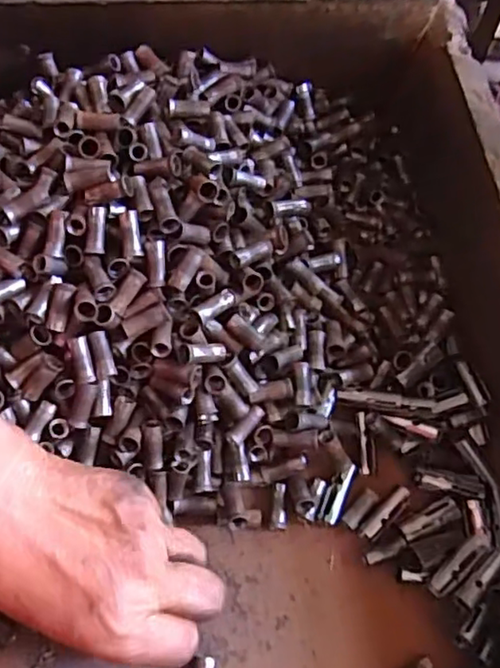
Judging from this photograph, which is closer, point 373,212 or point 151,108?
point 151,108

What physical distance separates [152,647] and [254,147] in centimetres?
28.1

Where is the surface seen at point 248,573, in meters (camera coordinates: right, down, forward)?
(-0.003, 0.131, 0.350)

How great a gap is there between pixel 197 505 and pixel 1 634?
0.12 m

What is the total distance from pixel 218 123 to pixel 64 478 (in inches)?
8.75

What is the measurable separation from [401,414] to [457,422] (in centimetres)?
3.5

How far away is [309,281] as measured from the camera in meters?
0.38

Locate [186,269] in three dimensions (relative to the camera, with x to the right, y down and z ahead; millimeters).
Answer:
(-35, -34, 324)

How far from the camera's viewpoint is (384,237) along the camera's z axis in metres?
0.43

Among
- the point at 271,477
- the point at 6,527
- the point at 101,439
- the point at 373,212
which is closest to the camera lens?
the point at 6,527

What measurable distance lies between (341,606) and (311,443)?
0.287 feet

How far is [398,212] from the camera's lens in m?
0.44

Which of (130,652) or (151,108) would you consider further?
(151,108)

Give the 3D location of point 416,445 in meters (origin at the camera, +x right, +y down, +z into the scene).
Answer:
(0.095, 0.065, 0.381)

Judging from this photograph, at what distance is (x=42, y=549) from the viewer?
0.836 ft

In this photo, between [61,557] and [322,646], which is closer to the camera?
[61,557]

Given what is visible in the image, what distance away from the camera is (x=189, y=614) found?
0.28m

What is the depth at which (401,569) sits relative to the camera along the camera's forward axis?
1.166 ft

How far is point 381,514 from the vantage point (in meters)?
0.36

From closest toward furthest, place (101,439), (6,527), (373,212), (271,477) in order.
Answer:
(6,527) < (101,439) < (271,477) < (373,212)

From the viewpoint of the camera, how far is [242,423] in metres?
0.35

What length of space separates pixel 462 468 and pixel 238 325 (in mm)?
159

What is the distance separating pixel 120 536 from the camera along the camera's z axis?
0.27 metres
